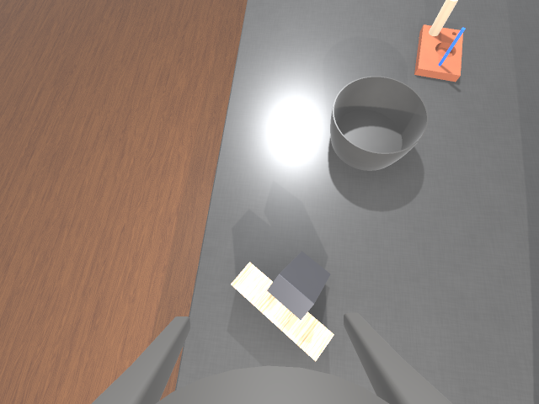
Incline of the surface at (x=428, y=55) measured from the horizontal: 0°
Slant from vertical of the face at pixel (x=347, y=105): 10°
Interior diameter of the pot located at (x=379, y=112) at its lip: 11.8 centimeters
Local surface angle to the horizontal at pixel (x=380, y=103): 80°
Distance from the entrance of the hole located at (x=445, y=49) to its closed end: 1.0 centimeters
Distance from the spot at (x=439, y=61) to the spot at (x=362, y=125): 17.3 centimeters
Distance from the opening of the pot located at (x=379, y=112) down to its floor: 6.0 centimeters
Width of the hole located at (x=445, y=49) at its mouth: 3.2 centimeters
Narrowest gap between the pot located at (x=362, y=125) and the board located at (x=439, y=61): 9.4 centimeters
